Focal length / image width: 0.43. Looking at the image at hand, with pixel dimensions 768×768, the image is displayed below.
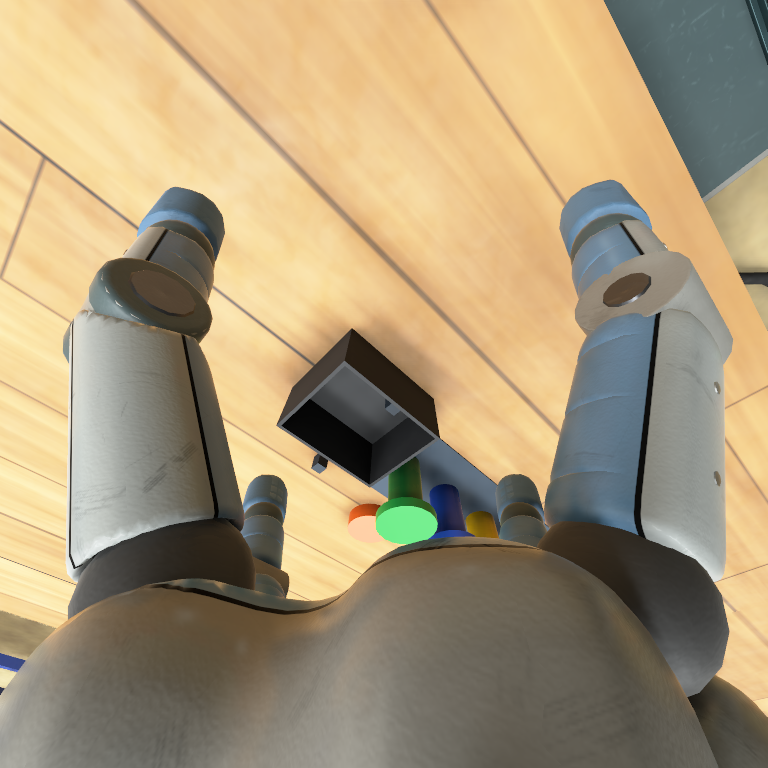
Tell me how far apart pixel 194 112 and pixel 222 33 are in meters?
0.047

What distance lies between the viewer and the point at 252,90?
0.230 m

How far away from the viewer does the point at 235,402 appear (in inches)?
14.50

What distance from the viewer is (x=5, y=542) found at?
0.516 meters

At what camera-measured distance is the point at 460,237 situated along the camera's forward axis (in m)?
0.276

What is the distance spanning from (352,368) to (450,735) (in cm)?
25.4

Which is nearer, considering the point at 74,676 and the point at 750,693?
the point at 74,676

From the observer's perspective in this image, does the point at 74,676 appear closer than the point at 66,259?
Yes

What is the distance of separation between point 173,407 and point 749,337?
1.459ft

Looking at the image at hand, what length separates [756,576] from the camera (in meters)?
0.522

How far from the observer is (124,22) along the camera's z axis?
0.214 m

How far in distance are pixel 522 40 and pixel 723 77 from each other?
727 millimetres

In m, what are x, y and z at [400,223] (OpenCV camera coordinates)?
(0.013, -0.122, 0.271)

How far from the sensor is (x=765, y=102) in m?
0.637

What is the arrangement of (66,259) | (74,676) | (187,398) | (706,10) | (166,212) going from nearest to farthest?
(74,676) → (187,398) → (166,212) → (66,259) → (706,10)

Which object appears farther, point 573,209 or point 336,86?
point 336,86

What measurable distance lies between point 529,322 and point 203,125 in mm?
287

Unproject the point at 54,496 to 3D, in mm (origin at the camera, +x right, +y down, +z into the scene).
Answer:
(-423, 144, 457)

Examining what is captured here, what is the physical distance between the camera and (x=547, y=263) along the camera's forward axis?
0.936 ft

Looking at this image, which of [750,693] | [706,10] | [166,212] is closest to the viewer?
[166,212]

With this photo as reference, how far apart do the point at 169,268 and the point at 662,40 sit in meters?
0.912

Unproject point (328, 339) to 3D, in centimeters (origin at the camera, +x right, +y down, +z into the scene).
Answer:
(-5.1, -4.1, 32.6)

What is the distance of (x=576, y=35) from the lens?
213mm
